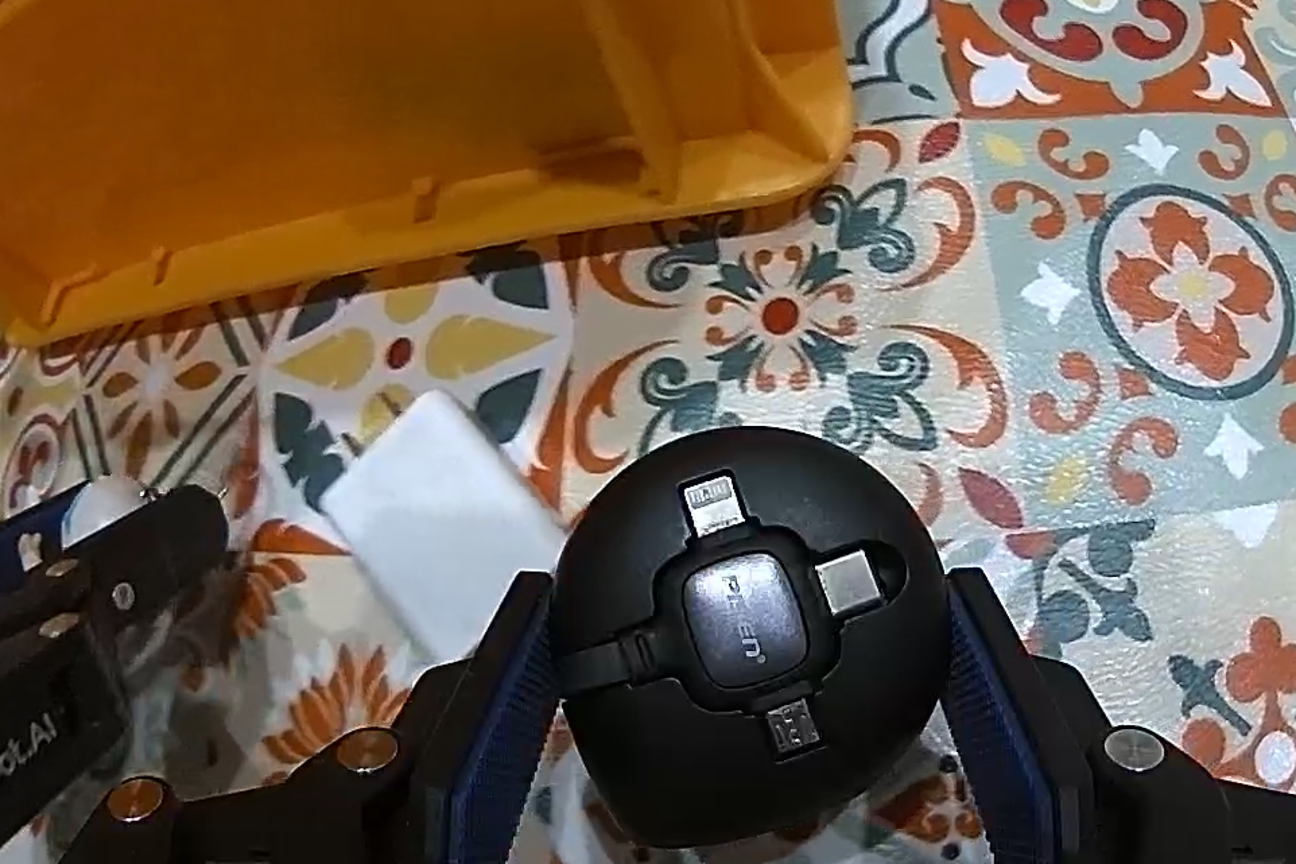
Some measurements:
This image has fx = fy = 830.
In the camera's frame, what displacement brings the black round adapter located at (747, 609) to where the orange bin located at (140, 81) is? Give left/right, up/down and forward/back.
Answer:
Left 12.8 cm, up 9.1 cm and forward 3.4 cm.
With fingers that open to 2 cm, is the black round adapter narrow enough for the gripper to close around it? Write 1 for yes and 0 for no.
Answer:
0
